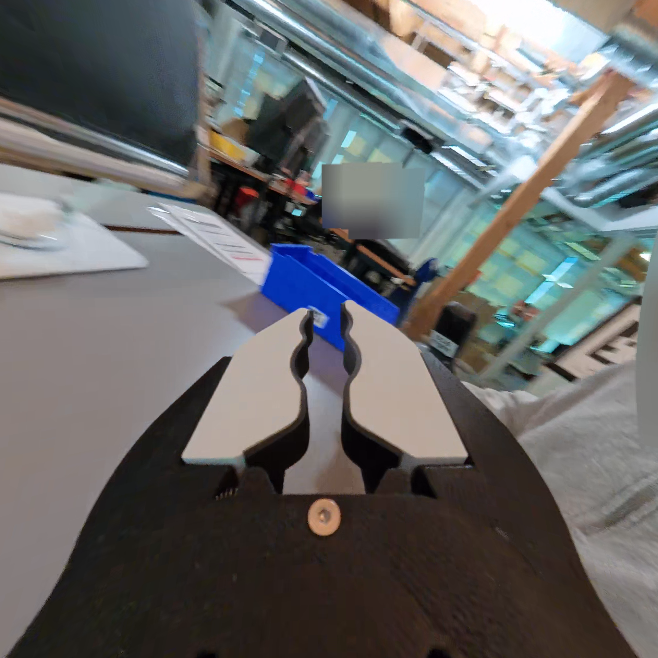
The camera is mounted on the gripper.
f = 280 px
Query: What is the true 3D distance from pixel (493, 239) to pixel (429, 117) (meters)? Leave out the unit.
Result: 3.25
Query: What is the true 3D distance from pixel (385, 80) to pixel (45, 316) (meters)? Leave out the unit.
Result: 5.94
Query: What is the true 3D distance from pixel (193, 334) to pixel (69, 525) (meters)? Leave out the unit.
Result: 0.22
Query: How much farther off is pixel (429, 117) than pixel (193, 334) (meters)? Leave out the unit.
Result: 4.19
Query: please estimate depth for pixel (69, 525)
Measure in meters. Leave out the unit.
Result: 0.16
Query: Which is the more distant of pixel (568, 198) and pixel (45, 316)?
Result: pixel (568, 198)
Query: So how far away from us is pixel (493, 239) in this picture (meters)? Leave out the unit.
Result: 2.64
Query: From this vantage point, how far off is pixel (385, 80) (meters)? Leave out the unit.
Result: 4.48
